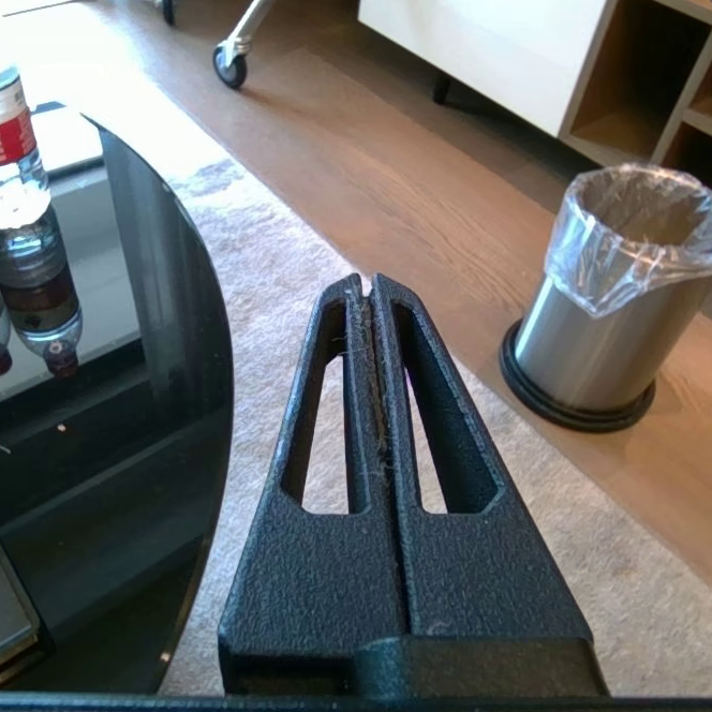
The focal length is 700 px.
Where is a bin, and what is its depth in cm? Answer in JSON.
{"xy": [598, 324], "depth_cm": 87.9}
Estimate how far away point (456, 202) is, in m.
1.37
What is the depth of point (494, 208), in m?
1.37
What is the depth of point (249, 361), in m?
1.06
